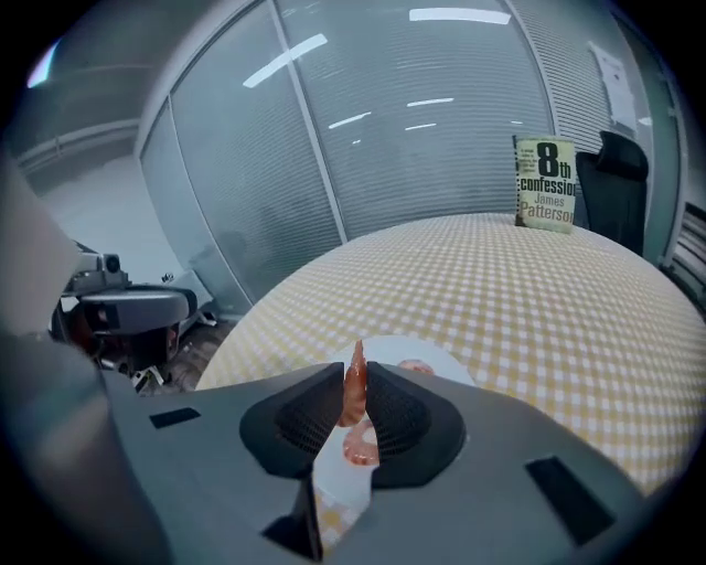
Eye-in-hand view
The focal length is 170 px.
- Work out how far point <210, 337> is from the plate at <425, 356>.
[1] 5936 mm
[2] 12760 mm
[3] 2761 mm
- 3
- Work out how far point <453, 351> is from point <313, 148>.
[1] 534 mm
[2] 877 mm
[3] 1440 mm
- 2
- Work out how far point <329, 230> is from point <481, 313>.
[1] 790 mm
[2] 238 mm
[3] 355 mm
[4] 529 mm
- 1
- Work out how far point <432, 370> is from point <417, 206>.
[1] 706 mm
[2] 1187 mm
- 1
- Which of the two, the plate at <425, 356> or point <417, 206>, is further from the camera?
[1] the plate at <425, 356>
[2] point <417, 206>
- 2
- What depth would a depth sensor at the camera report for point <329, 230>?
[1] 450 mm
[2] 843 mm
- 2
- For this photo, is point <481, 313> or point <313, 148> closer to the camera?
[1] point <481, 313>
[2] point <313, 148>
- 1
- hey which is further back, point <210, 337> or point <432, 370>
[1] point <210, 337>
[2] point <432, 370>
- 1
